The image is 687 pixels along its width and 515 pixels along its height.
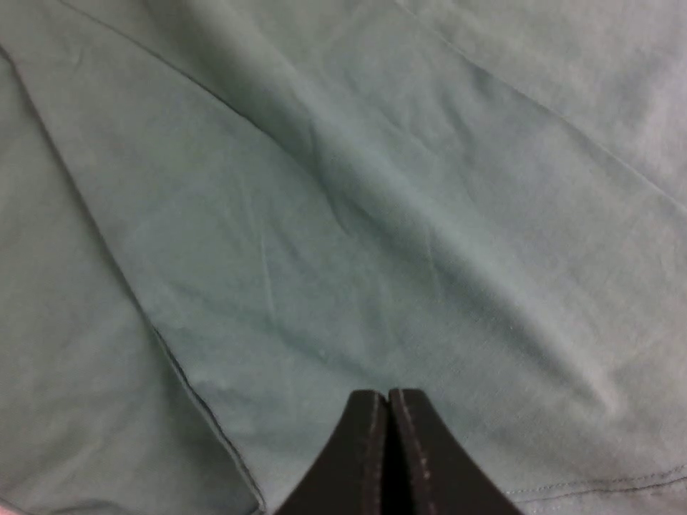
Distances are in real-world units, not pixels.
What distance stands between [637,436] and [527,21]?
0.590 feet

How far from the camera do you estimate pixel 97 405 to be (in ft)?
0.766

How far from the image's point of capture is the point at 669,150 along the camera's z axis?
268 millimetres

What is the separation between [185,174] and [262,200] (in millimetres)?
32

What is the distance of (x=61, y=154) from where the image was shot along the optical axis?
0.263 meters

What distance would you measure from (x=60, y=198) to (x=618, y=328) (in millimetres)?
220

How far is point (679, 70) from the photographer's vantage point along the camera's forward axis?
11.02 inches

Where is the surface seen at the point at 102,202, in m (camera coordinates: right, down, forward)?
(-0.093, -0.021, 0.256)

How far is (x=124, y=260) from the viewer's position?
0.818ft

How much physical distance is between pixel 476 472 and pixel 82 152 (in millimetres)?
227

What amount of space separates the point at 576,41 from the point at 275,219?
0.505 feet

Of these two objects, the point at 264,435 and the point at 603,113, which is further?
the point at 603,113

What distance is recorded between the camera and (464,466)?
8.6cm

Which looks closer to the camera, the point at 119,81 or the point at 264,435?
the point at 264,435

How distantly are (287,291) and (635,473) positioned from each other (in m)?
0.142

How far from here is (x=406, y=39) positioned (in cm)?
28.3

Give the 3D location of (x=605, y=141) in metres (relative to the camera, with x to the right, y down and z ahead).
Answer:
(0.109, -0.048, 0.269)

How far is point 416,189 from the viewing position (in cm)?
26.0

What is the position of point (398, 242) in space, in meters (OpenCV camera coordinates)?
(0.021, -0.006, 0.252)

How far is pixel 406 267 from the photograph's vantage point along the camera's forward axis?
0.250 m
